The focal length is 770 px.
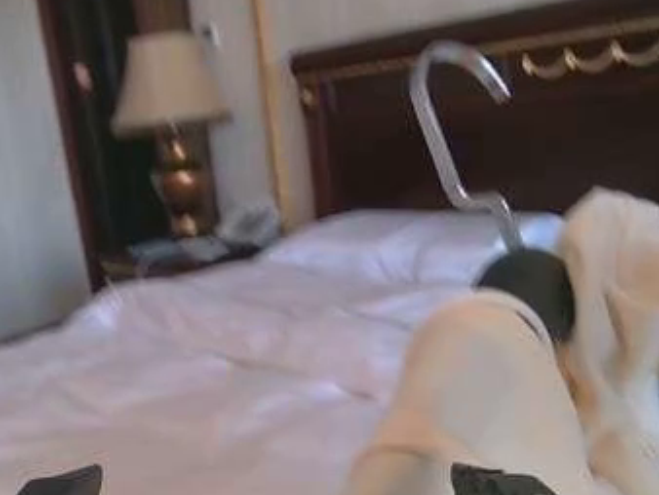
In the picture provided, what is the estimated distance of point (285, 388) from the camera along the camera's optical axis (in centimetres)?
119.7

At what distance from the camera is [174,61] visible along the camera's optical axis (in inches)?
104.55

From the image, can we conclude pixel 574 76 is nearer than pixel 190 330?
No

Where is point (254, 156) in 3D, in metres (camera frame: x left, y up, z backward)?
(0.284, 0.334, -2.882)

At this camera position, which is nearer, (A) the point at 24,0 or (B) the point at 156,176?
(B) the point at 156,176

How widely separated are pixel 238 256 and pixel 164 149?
24.13 inches

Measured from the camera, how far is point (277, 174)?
280.5cm

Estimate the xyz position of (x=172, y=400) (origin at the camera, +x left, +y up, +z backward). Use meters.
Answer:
(0.258, -0.252, -1.231)

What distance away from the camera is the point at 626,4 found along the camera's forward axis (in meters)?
1.848

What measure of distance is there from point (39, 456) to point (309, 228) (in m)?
1.332

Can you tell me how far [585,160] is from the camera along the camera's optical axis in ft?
6.541

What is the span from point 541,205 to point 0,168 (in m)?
2.646

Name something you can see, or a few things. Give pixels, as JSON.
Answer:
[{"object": "hanger", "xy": [533, 287]}, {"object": "raised cloth", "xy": [626, 287]}]

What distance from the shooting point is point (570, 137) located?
200.8 cm

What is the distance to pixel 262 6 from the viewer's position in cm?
269.1

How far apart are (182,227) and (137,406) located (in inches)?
65.57

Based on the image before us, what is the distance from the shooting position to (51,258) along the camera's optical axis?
12.576 ft

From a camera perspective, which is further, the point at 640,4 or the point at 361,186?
the point at 361,186
